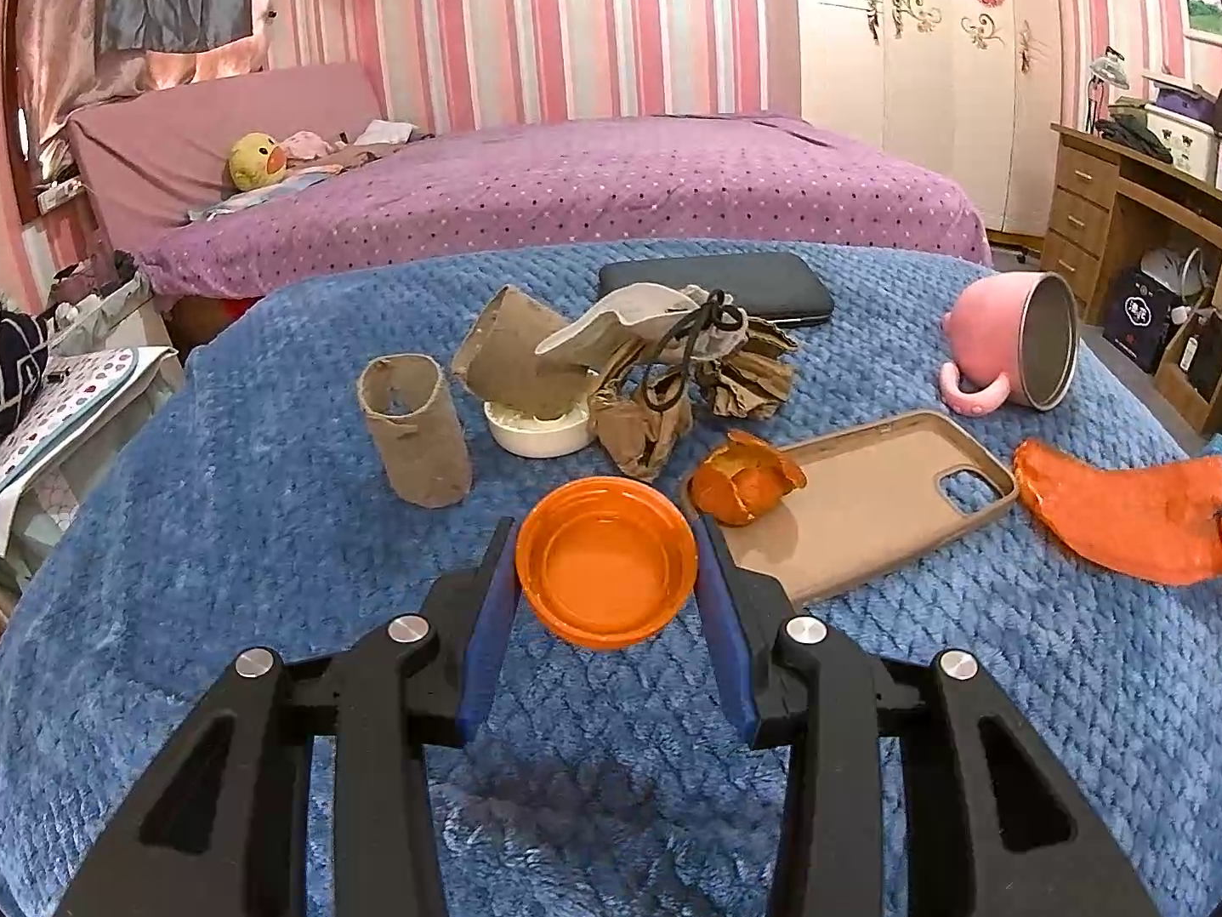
Q: Sorting the image centre and the tipped pink mug by x ascending, which comes first, the centre or the object? Return JSON.
A: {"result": "the centre"}
Q: Should the camera swing right or left to carry the cardboard tube away from the centre of the view? Return JSON.
A: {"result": "right"}
Q: If the white lid at pixel (537, 430) were moved to the other side of the orange peel, which way would it travel in the picture, right or left? Return JSON.
A: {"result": "right"}
Q: After the wrist spins the camera half a turn around its viewing axis, where would the orange peel be relative to the cardboard tube: right or left? Return JSON.
A: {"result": "left"}
Q: A person faces the camera. To push the tipped pink mug toward the white lid at pixel (537, 430), which way should they slide it, their right or left? Return JSON.
A: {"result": "right"}
